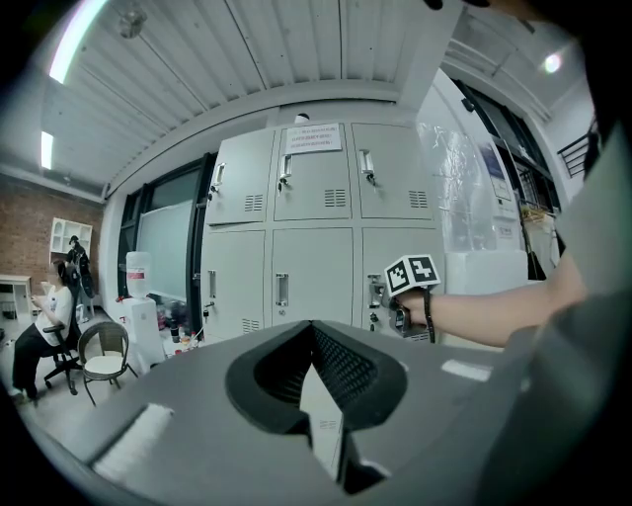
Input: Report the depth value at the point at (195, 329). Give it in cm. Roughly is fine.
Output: roughly 116 cm
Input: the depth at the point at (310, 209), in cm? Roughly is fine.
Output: roughly 48 cm
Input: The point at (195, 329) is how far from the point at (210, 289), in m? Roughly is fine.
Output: roughly 1.22 m
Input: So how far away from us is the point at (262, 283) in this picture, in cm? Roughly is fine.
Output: roughly 48 cm
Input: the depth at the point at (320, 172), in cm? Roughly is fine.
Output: roughly 49 cm
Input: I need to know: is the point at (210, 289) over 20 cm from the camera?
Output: yes
